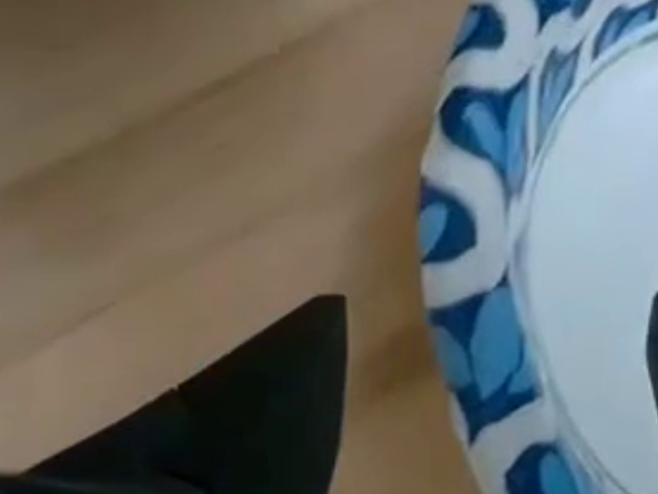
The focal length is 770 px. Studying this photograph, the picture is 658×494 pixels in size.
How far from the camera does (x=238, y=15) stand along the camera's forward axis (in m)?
0.171

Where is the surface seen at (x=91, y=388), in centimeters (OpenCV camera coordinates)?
(-4.3, 2.6, 15.1)

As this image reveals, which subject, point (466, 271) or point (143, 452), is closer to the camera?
point (143, 452)

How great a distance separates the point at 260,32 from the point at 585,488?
4.49 inches

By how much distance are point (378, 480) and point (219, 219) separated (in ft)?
0.200

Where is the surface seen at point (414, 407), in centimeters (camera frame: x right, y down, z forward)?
(1.8, 3.3, 15.8)

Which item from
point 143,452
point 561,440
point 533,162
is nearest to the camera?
point 143,452

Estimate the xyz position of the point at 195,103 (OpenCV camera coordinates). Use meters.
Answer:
(-0.028, -0.030, 0.165)

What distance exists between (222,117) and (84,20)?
0.115 ft

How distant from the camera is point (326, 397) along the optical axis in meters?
0.102

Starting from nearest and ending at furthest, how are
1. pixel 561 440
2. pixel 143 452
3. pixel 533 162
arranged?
pixel 143 452, pixel 561 440, pixel 533 162

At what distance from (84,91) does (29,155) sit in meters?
0.017

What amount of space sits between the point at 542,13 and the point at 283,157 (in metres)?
0.062

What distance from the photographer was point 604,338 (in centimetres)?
16.3

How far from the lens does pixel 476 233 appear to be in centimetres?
12.4

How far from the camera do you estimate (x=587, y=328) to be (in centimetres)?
16.3

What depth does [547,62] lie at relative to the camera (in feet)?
0.466

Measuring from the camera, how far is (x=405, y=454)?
6.13 inches

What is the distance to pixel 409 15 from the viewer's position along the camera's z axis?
6.96 inches

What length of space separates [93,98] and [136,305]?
4.4 centimetres

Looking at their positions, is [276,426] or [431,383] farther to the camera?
[431,383]

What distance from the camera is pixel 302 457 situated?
3.55 inches

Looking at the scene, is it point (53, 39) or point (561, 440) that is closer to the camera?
point (561, 440)
